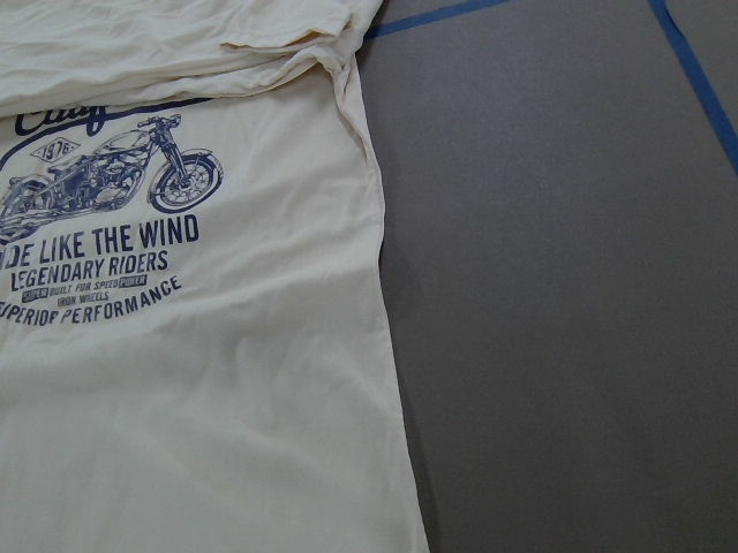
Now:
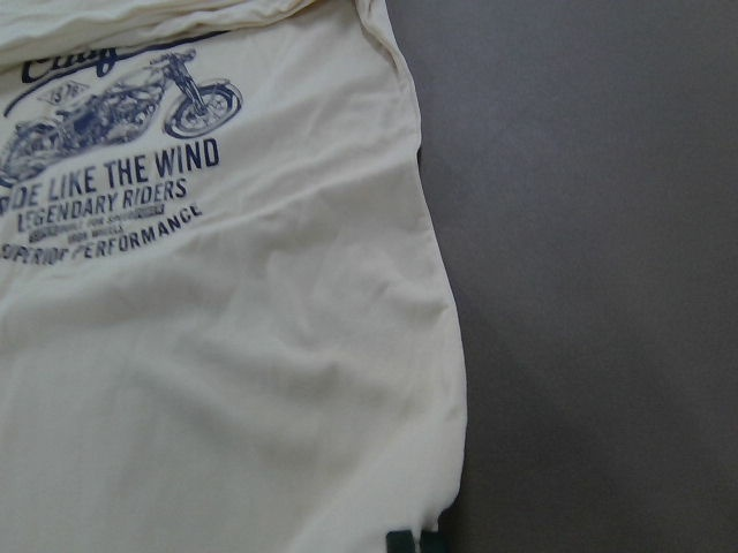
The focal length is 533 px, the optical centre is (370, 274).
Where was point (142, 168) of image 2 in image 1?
[127, 238]
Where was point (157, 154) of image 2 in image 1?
[141, 226]
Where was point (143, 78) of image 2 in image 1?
[131, 141]
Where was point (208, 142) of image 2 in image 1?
[188, 218]
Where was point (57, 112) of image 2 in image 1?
[48, 169]
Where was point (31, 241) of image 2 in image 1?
[24, 301]
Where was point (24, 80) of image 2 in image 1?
[18, 131]
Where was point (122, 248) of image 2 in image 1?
[107, 315]
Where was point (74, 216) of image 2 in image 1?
[63, 279]
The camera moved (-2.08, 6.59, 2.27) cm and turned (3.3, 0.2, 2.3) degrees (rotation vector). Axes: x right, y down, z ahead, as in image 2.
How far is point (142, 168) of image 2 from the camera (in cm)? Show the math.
In image 1: (127, 238)
Lens distortion: small
Corrected for the turn = (127, 238) rotated by (-3.3, -0.2, -2.3) degrees = (125, 279)
Disparity in y = 279 - 168 = 111 px
Pixels from centre = 279 - 274 = 5 px
Depth = (focal length × move down - pixels from centre × move ahead) / disparity = (533 × 6.59 - 5 × 2.27) / 111 = (3512.47 - 11.35) / 111 = 3501.12 / 111 = 31.5 cm
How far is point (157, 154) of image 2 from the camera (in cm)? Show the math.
In image 1: (141, 226)
Lens distortion: small
Corrected for the turn = (141, 226) rotated by (-3.3, -0.2, -2.3) degrees = (138, 266)
Disparity in y = 266 - 154 = 112 px
Pixels from centre = 266 - 274 = -8 px
Depth = (focal length × move down - pixels from centre × move ahead) / disparity = (533 × 6.59 - (-8) × 2.27) / 112 = (3512.47 - (-18.16)) / 112 = 3530.63 / 112 = 31.5 cm
